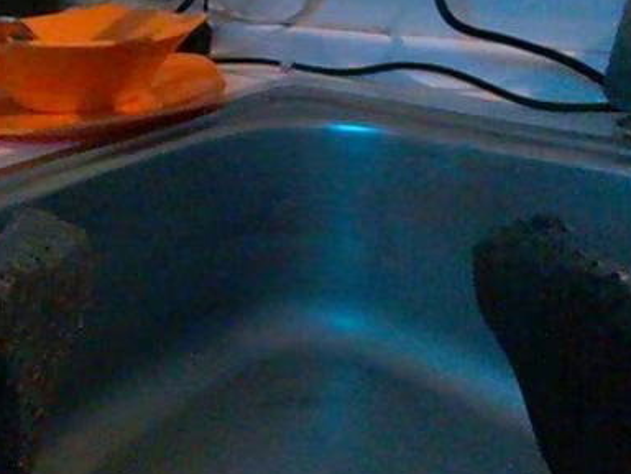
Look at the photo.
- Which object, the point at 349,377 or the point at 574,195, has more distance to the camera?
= point at 349,377
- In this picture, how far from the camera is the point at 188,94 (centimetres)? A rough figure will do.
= 49
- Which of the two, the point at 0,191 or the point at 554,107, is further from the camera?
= point at 554,107
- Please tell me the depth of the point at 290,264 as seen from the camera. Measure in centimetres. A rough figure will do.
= 48
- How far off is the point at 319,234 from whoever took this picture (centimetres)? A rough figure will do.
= 48
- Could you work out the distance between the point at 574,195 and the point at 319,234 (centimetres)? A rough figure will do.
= 17
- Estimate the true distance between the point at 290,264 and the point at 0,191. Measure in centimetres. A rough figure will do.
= 21
